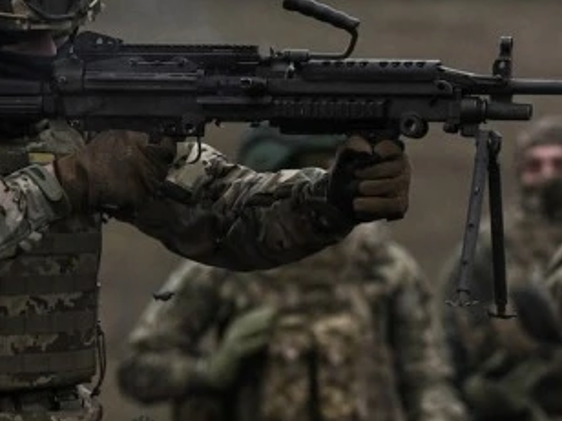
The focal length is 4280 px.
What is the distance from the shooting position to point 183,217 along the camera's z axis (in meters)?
10.3

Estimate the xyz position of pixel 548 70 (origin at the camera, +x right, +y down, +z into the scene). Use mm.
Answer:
(1965, -1033, 31484)

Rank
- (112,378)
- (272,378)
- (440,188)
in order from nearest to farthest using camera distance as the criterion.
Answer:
(272,378), (112,378), (440,188)

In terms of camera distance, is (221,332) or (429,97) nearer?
(429,97)

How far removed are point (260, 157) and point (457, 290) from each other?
5337 millimetres

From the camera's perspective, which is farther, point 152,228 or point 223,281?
point 223,281

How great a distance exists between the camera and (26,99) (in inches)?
382

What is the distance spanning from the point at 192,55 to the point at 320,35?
2062cm

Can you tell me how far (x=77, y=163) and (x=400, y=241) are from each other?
17559 millimetres

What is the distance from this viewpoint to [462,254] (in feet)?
30.9

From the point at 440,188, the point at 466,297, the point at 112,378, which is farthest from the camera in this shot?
the point at 440,188

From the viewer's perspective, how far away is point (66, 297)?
992 cm

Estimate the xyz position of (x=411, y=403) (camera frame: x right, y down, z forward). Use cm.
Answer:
(46, 68, 1503)

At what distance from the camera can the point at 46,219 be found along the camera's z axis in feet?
30.7

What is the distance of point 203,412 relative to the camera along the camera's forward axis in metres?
14.9

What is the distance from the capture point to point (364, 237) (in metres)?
14.9

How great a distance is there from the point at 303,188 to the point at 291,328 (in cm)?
464

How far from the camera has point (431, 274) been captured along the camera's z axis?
85.0 ft

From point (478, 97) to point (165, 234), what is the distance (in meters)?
1.07

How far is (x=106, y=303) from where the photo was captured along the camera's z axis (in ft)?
84.2

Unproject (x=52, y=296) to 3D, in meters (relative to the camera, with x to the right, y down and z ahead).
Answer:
(-0.53, 0.20, 9.88)

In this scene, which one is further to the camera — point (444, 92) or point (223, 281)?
point (223, 281)

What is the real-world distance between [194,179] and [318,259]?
174 inches
